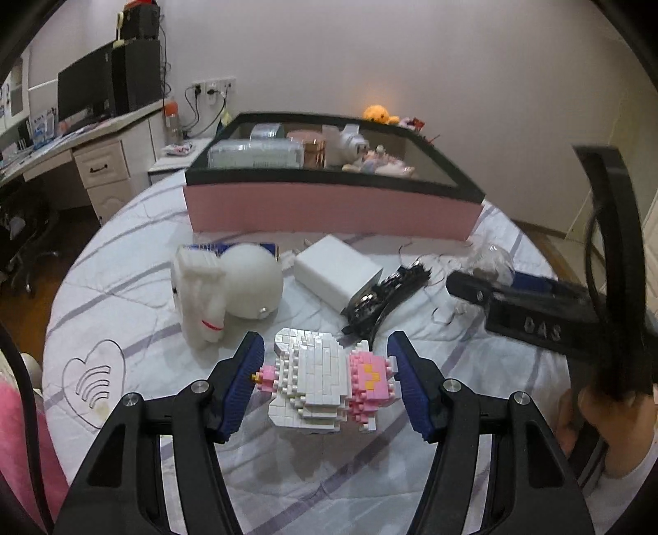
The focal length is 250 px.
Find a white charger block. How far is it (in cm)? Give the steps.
Location: (330, 268)
Opposite edges: (317, 295), (353, 248)
Apparent size = sqrt((353 - 317)^2 + (295 - 248)^2) = 59 px
Physical size ≈ 4.1 cm
Depth = focal length * physical size / apparent size = 250 * 4.1 / 59 = 17.4 cm
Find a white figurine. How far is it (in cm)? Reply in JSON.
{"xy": [241, 283], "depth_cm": 12.8}
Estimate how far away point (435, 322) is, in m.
0.16
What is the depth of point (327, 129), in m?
0.28
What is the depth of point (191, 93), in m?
0.94
